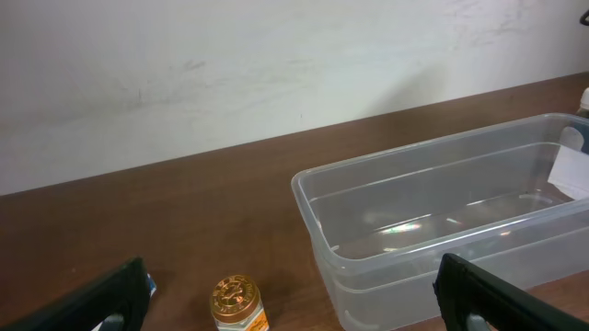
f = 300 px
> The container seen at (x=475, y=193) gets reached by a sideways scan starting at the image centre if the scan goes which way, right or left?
right
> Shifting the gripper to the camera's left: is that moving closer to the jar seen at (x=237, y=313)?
yes
